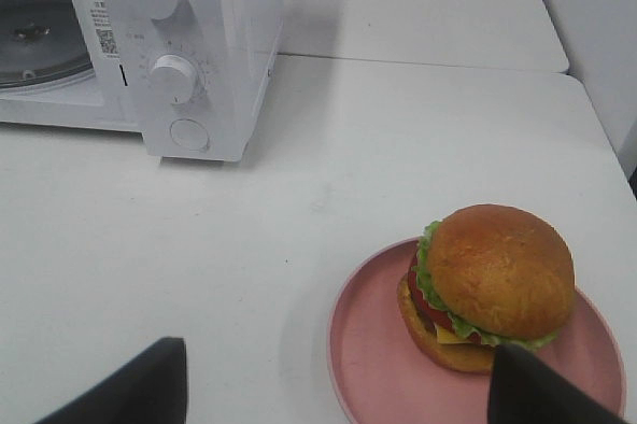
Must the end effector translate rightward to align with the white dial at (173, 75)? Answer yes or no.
No.

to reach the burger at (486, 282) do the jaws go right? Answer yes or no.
Yes.

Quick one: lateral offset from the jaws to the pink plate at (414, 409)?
Right 0.052 m.

